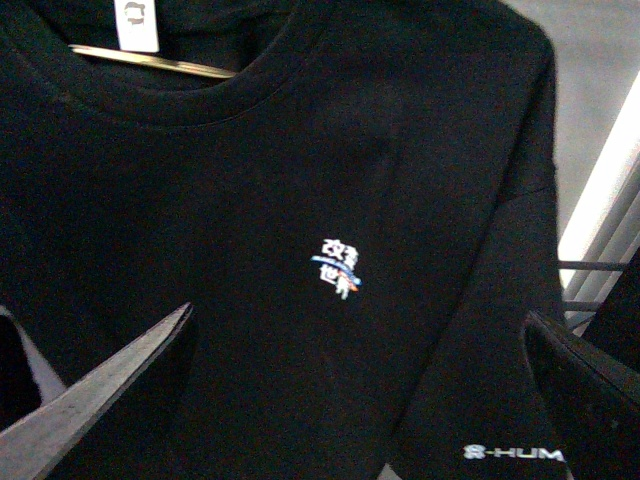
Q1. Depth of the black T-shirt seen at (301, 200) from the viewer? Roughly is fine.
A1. 9 inches

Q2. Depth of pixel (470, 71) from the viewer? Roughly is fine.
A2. 8 inches

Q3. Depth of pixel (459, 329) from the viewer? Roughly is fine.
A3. 11 inches

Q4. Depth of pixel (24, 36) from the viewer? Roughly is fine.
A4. 8 inches

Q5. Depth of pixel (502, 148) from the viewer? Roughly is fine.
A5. 9 inches

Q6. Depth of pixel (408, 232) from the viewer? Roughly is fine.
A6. 10 inches

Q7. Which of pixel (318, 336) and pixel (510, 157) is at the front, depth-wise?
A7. pixel (510, 157)

